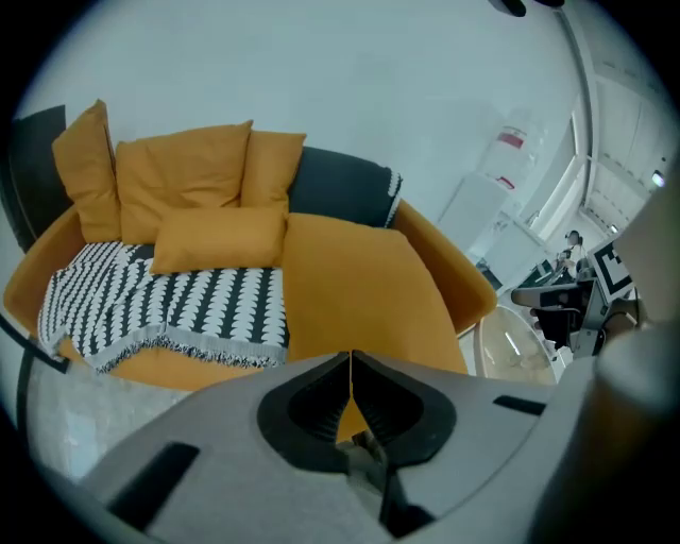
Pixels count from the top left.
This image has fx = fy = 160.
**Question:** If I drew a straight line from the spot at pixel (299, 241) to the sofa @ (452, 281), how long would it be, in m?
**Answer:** 0.448

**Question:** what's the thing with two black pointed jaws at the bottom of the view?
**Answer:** a gripper

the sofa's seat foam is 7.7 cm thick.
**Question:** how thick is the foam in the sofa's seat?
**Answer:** 7.7 cm

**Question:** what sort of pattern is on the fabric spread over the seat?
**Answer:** black and white zigzag-edged stripes

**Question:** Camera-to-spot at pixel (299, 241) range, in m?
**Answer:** 0.346

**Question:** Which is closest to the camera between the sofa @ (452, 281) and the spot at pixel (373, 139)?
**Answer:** sofa @ (452, 281)

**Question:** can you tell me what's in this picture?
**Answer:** a wide fisheye view past a black gripper shows a mustard sofa with matching cushions and black and white throws against a pale wall, with some equipment off to the right.

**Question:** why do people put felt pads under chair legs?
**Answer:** they keep the legs from scratching the floor and make the chair quieter to move.

